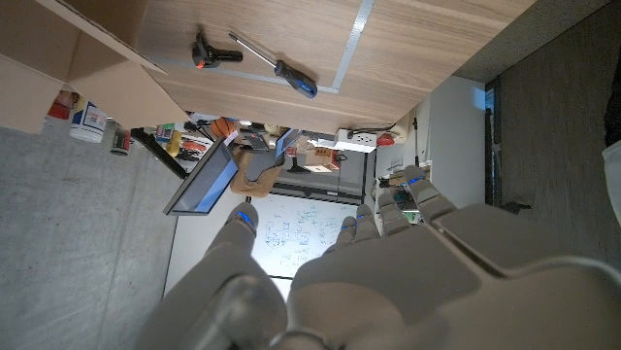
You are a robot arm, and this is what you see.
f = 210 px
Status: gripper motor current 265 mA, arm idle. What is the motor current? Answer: 265 mA
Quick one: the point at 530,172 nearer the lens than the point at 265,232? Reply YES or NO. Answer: YES
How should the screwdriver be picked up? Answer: Grip it by the handle and keep the metal tip pointed away from people.
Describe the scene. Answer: A grey robotic hand reaches out near a wooden tabletop with a couple of hand tools on it. Behind it is a cluttered workspace with a monitor, a power strip and a whiteboard with writing, above a grey floor.
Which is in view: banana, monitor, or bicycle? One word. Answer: Monitor
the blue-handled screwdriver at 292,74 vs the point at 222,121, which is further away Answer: The point at 222,121
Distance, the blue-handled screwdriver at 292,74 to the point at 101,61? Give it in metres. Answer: Approx. 0.324 m
